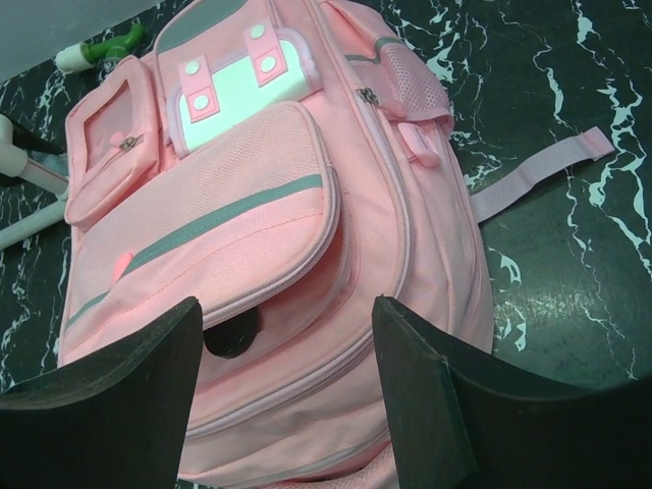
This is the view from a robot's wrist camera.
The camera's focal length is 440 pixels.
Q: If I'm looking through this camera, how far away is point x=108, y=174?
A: 13.4 inches
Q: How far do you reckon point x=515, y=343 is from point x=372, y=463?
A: 5.8 inches
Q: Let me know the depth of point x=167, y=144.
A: 13.2 inches
